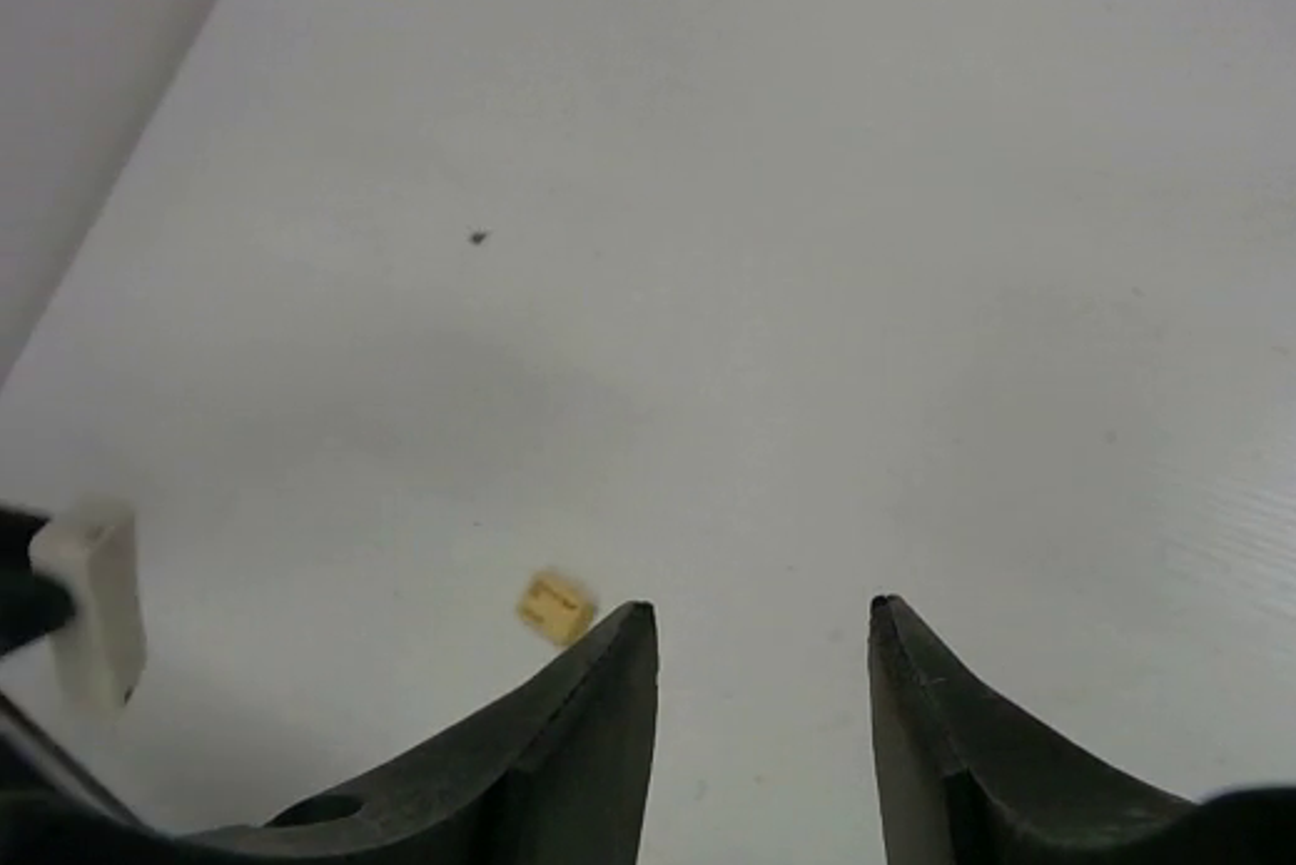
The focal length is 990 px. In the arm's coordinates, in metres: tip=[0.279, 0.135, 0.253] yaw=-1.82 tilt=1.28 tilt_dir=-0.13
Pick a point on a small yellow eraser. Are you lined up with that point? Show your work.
Small yellow eraser: pixel (557, 609)
Where the gripper would land, going straight down: (1036, 770)
Error right in the image: about -0.198 m
Error up in the image: about 0.077 m
Image right, in the arm's axes = (cos(yaw), sin(yaw)) = (cos(-1.82), sin(-1.82)) = (-0.247, -0.969)
Image up, in the arm's axes = (-sin(yaw), cos(yaw)) = (0.969, -0.247)
Move = error right * image right + error up * image up = -0.198 * (-0.247, -0.969) + 0.077 * (0.969, -0.247) = (0.124, 0.173) m
New position = tip + move = (0.279, 0.135) + (0.124, 0.173) = (0.403, 0.308) m
Length of the move = sqrt(0.124^2 + 0.173^2) = 0.213 m
Lined up (within 0.02 m)? 0.213 >= 0.02, so no
